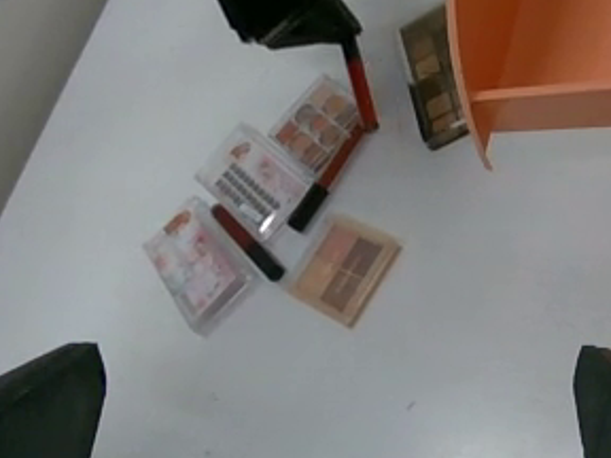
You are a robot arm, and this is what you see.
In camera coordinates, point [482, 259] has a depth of 532 mm.
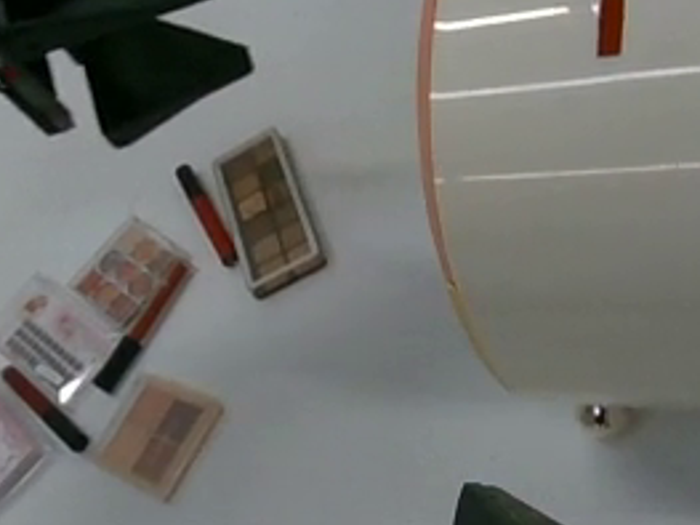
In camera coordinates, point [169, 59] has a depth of 480 mm.
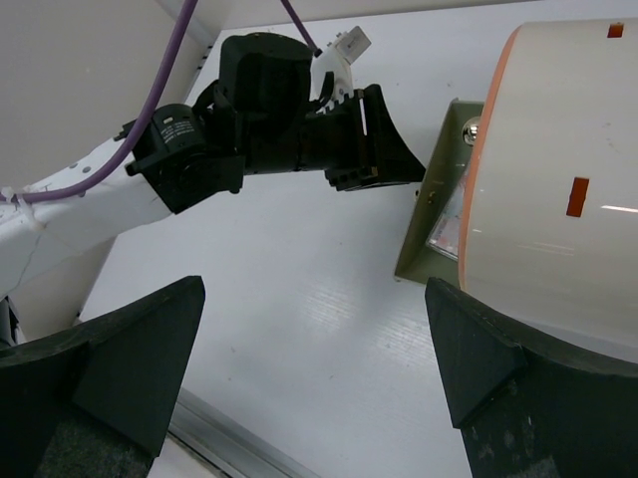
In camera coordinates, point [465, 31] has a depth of 593 mm.
